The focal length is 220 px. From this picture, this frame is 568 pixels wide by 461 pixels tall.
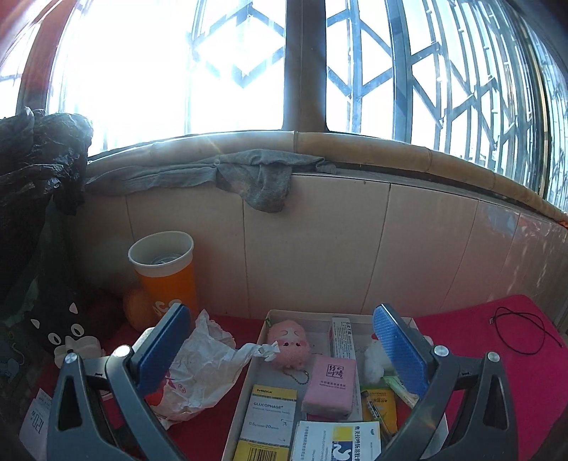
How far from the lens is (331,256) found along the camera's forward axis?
31.1 centimetres

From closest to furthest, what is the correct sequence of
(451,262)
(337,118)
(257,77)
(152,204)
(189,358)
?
(189,358) < (152,204) < (451,262) < (257,77) < (337,118)

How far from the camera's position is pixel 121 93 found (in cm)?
34.8

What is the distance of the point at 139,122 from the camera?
382 millimetres

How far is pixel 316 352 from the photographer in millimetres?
303

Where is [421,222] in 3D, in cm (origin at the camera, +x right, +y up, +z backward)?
(21.3, 2.6, -28.4)

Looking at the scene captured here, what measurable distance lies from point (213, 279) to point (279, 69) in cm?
42.4

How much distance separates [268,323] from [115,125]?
0.583 metres

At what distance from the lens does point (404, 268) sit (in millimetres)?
318

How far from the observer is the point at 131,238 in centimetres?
30.6

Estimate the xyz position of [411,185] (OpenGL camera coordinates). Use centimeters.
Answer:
(18.5, 7.7, -26.5)

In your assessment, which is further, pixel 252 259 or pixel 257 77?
pixel 257 77

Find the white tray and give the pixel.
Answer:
(261, 327)

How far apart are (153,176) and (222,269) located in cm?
17.5

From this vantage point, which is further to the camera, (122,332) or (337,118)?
(337,118)

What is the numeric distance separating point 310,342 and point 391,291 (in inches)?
6.43

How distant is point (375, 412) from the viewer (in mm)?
178

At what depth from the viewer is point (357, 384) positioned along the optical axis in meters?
0.210
